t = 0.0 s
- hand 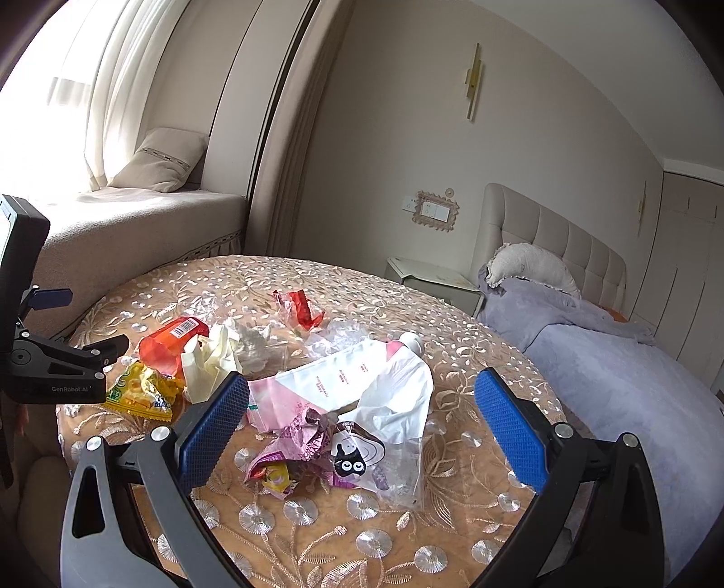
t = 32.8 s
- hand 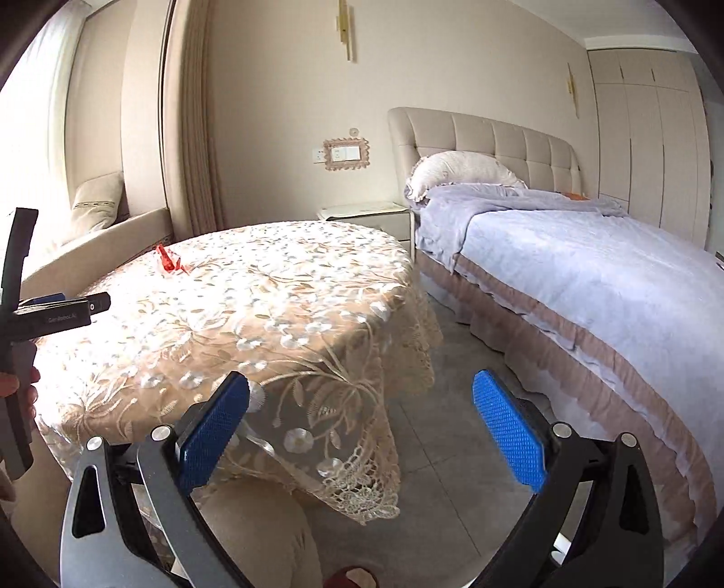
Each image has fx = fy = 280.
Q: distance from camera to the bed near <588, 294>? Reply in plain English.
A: About 514 mm.
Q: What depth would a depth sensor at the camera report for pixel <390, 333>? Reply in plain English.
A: About 286 mm.
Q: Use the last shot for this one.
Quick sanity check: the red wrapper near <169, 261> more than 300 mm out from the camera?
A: Yes
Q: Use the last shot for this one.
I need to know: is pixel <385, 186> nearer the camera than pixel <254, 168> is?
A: No
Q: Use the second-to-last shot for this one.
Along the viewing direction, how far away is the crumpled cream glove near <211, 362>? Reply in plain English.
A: Maybe 203 mm.
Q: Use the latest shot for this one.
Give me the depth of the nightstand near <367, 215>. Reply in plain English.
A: Approximately 1360 mm.
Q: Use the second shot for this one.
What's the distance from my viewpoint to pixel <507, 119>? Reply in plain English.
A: I'd estimate 1580 mm.
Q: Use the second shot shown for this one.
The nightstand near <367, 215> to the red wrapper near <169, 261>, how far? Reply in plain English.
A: approx 1074 mm
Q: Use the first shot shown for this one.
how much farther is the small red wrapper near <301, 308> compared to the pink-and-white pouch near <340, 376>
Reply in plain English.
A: Around 139 mm, I think.
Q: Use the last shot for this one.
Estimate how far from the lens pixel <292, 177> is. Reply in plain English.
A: 1502 mm or so.
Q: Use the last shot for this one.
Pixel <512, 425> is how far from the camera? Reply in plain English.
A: It's 75 mm away.
